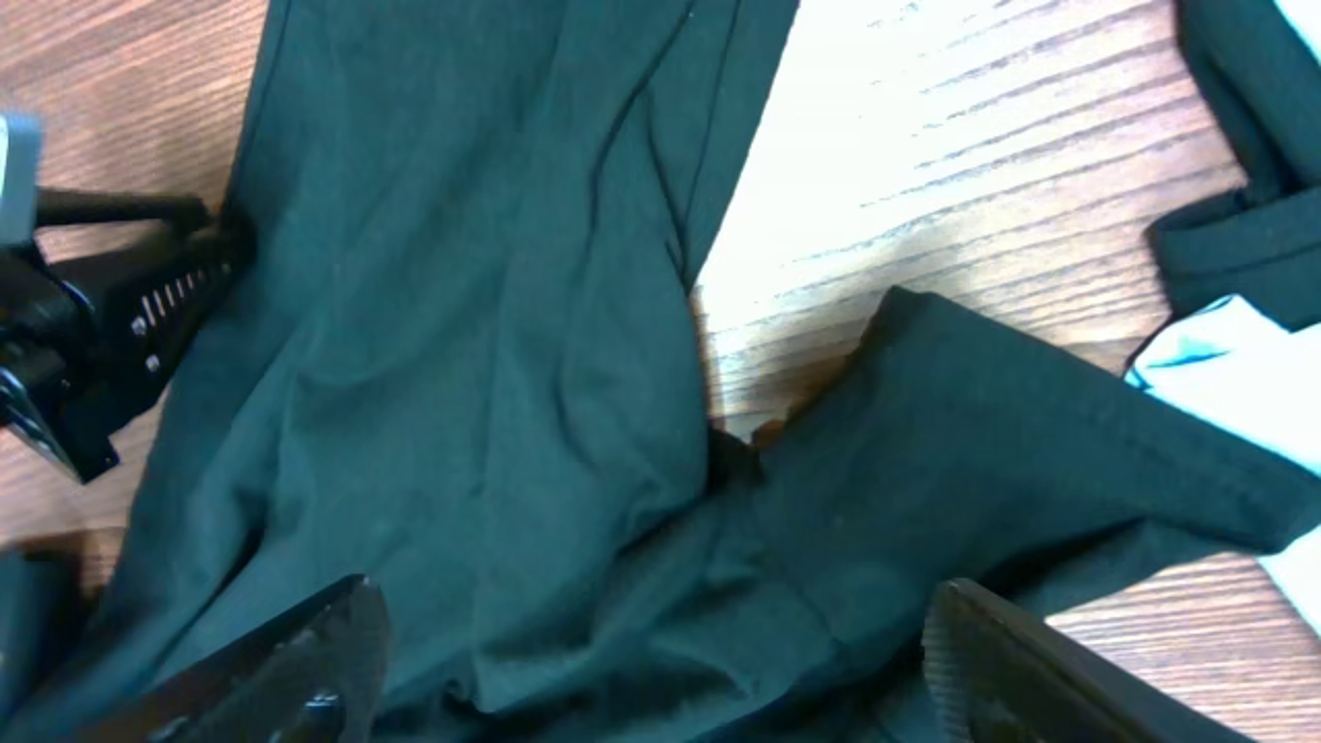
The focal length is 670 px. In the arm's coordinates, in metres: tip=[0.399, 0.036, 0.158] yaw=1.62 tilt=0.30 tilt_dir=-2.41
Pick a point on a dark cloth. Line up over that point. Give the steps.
Dark cloth: at (657, 585)
Where the gripper would land: (741, 377)
Gap right in the image ≈ -0.030 m
Gap up in the image ≈ -0.083 m
Image right, in the arm's axes = (cos(yaw), sin(yaw)) = (cos(1.62), sin(1.62)) = (-0.049, 0.999)
Image up, in the arm's axes = (-sin(yaw), cos(yaw)) = (-0.999, -0.049)
Move = gap right × image right + gap up × image up = -0.030 × (-0.049, 0.999) + (-0.083) × (-0.999, -0.049) = (0.084, -0.026) m
Goal = tip + move = (0.399, 0.036) + (0.084, -0.026) = (0.483, 0.010) m
Length of the move = √(0.084² + (-0.026)²) = 0.088 m
Lined up to begin with (within 0.02 m)? 0.088 ≥ 0.02, so no
